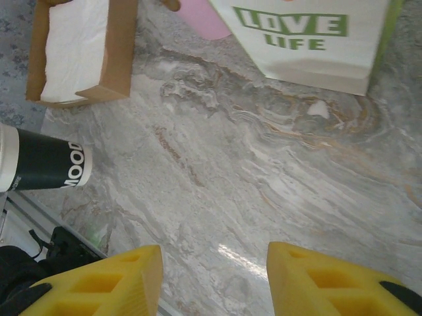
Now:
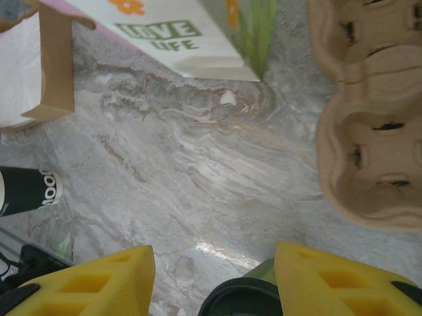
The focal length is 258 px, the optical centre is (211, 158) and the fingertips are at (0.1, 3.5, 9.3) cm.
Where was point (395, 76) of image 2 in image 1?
out of view
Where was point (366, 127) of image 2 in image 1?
out of view
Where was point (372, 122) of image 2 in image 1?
out of view
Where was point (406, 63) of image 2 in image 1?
out of view
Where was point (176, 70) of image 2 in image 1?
[263, 69]
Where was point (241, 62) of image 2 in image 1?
[367, 73]
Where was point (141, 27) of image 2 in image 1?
[269, 16]
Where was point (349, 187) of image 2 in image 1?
out of view
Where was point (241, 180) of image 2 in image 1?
[323, 205]
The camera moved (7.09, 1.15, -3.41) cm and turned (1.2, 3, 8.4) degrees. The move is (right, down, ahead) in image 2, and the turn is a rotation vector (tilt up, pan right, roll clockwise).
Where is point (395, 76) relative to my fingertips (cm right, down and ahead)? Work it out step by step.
Match in image 1: out of view, so can't triangulate
Depth by eye: about 17.3 cm
Right of the camera = (x - centre x) * depth / focal length = (395 - 211) * 17.3 / 258 = 12.3 cm
Down from the camera = (y - centre y) * depth / focal length = (76 - 158) * 17.3 / 258 = -5.5 cm
Offset = (right, down, depth) - fingertips = (12.3, -5.5, 17.3) - (0.1, 3.5, 9.3) = (12.2, -9.0, 8.0) cm
If I closed now, would that point be between the fingertips? no
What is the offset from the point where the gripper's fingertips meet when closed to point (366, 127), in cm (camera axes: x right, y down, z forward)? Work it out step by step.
Match in image 1: out of view, so can't triangulate
Depth by eye: about 21.3 cm
Right of the camera = (x - centre x) * depth / focal length = (366 - 211) * 21.3 / 258 = 12.8 cm
Down from the camera = (y - centre y) * depth / focal length = (127 - 158) * 21.3 / 258 = -2.6 cm
Offset = (right, down, depth) - fingertips = (12.8, -2.6, 21.3) - (0.1, 3.5, 9.3) = (12.7, -6.1, 12.0) cm
If I closed now, would that point be between the fingertips? no
